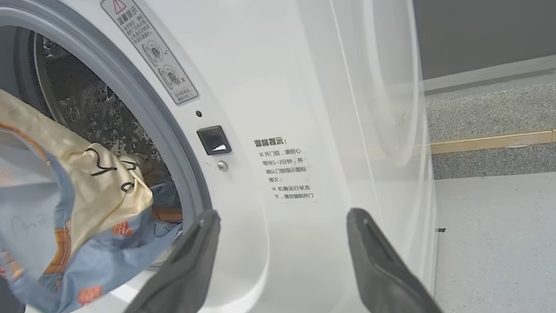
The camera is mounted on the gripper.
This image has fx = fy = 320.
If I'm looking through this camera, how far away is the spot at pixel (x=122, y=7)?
8.4in

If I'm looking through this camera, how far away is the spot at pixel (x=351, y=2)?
8.9in

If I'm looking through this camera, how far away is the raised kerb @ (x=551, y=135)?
27.6in

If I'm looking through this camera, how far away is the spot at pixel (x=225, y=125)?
9.2in

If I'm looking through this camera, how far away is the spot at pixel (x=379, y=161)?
10.3in

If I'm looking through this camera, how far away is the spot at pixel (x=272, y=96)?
7.2in

